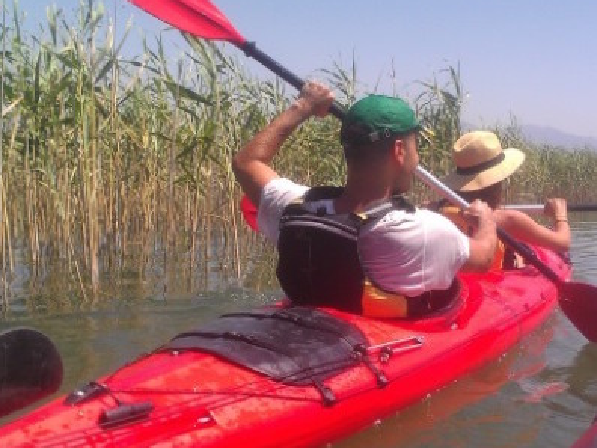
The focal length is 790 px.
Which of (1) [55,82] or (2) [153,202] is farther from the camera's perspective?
(2) [153,202]

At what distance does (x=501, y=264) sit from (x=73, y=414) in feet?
11.9

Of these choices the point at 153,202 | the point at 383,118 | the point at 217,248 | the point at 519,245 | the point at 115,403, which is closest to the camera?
the point at 115,403

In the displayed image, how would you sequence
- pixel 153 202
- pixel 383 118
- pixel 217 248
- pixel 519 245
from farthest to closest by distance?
pixel 217 248 > pixel 153 202 > pixel 519 245 > pixel 383 118

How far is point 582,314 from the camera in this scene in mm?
4815

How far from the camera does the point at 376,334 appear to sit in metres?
3.29

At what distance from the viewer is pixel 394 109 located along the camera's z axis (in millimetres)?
3085

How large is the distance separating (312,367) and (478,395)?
4.60ft

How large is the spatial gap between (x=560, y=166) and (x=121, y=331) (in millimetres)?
14220

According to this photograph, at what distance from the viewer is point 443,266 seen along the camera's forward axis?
10.8ft

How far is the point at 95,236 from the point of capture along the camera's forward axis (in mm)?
5973

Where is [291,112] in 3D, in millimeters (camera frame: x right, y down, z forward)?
(-30, -523, 3730)

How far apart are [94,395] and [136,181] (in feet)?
17.7

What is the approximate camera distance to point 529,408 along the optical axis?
394cm

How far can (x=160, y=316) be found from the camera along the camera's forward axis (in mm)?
5707

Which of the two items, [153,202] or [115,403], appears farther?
[153,202]

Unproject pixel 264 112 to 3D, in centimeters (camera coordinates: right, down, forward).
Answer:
(-32, -105, 753)

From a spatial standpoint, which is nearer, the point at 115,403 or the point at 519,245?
the point at 115,403

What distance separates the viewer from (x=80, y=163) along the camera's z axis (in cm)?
605

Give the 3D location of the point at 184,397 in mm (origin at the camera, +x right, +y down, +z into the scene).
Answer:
(-367, 561, 2598)

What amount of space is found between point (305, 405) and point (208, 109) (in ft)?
16.1

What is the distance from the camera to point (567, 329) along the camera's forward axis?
553 cm

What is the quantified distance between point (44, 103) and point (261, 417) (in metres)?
4.03
